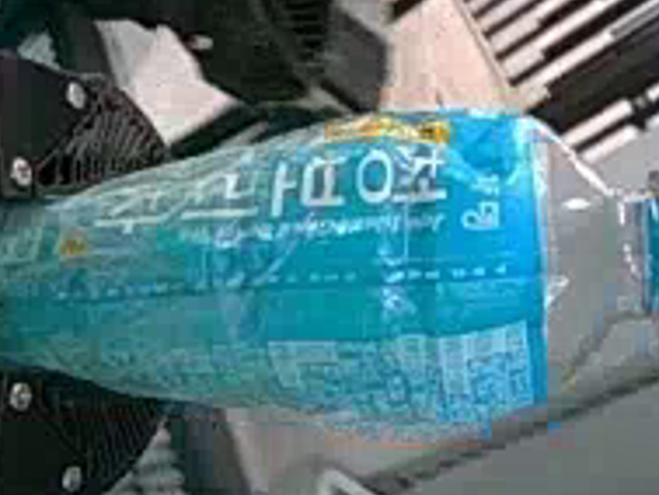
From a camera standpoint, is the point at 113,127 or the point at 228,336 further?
the point at 113,127

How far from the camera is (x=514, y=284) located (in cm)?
9.8

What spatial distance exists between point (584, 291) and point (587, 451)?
29.8 centimetres

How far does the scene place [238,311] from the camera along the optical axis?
114mm

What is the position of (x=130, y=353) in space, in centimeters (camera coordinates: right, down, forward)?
(-3.3, 1.8, 13.0)

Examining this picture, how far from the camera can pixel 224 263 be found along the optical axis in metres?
0.12

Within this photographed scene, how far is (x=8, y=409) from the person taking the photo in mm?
134

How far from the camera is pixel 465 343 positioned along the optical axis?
9.9 cm

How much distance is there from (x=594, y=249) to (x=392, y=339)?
0.03 m

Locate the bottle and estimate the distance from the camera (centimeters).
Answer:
(353, 273), 10.2 centimeters

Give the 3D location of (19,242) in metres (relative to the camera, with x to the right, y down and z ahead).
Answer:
(-0.054, -0.001, 0.140)

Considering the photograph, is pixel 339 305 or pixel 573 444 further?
pixel 573 444

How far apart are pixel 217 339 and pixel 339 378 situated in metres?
0.02

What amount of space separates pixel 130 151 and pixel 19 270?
0.140 feet

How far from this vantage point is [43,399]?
143mm

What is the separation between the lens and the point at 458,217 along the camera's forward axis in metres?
0.10

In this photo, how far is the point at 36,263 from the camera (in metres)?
0.14

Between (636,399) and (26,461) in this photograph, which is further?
(636,399)
